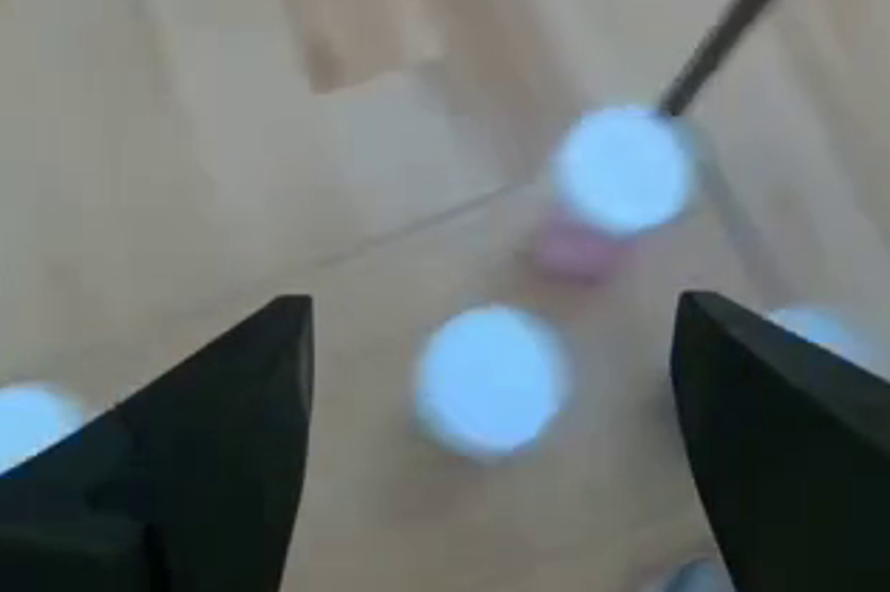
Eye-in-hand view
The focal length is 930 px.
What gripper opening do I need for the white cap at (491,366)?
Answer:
approximately 1.1 inches
